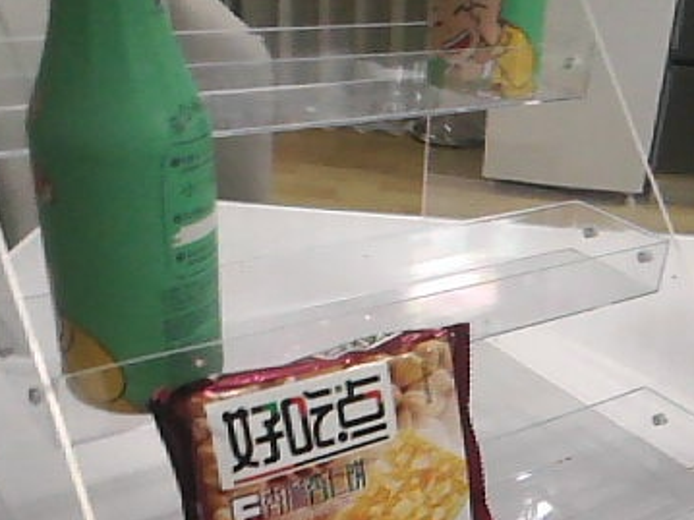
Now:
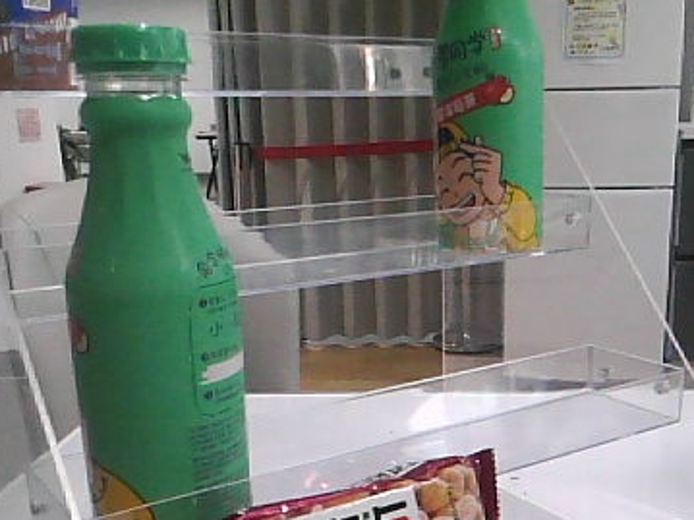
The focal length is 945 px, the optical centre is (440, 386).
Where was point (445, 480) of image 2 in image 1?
[420, 355]
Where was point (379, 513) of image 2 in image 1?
[352, 386]
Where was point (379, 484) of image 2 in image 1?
[353, 356]
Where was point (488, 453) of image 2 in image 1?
[464, 327]
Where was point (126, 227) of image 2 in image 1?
[94, 72]
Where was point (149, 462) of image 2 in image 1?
[118, 322]
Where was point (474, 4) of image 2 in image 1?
out of view
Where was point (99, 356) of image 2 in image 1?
[65, 209]
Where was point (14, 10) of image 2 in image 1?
out of view
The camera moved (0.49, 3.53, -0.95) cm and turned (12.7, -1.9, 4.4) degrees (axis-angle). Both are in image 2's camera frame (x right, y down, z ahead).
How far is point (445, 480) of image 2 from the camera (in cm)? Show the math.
In image 1: (420, 355)
Lens distortion: small
With the camera's turn undone = (420, 355) rotated by (-12.7, 1.9, -4.4) degrees = (457, 567)
Parallax in y = 567 − 480 = 87 px
Pixels from centre = 567 − 386 = 181 px
Depth = (focal length × move down − pixels from centre × move ahead) ÷ parallax = (945 × 3.53 − 181 × (-0.95)) ÷ 87 = (3335.85 − (-171.95)) ÷ 87 = 3507.8 ÷ 87 = 40.3 cm
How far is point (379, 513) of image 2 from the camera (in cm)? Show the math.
In image 1: (352, 386)
Lens distortion: small
With the camera's turn undone = (352, 386) rotated by (-12.7, 1.9, -4.4) degrees = (390, 604)
Parallax in y = 604 − 513 = 91 px
Pixels from centre = 604 − 386 = 218 px
Depth = (focal length × move down − pixels from centre × move ahead) ÷ parallax = (945 × 3.53 − 218 × (-0.95)) ÷ 91 = (3335.85 − (-207.1)) ÷ 91 = 3542.95 ÷ 91 = 38.9 cm
